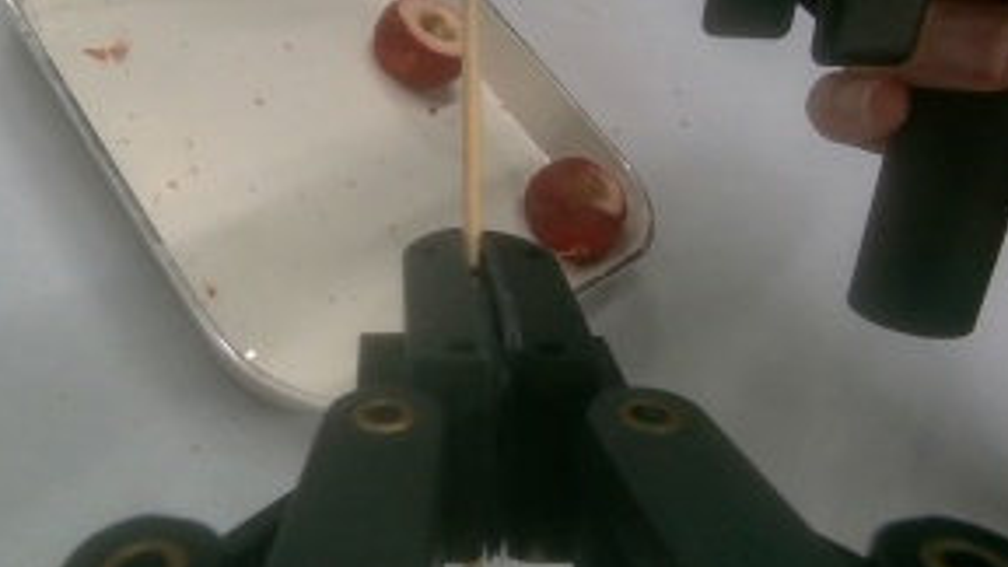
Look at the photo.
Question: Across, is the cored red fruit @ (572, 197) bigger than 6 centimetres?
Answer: No.

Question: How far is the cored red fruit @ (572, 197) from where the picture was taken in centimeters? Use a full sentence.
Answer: The cored red fruit @ (572, 197) appears at a camera distance of 21.3 centimetres.

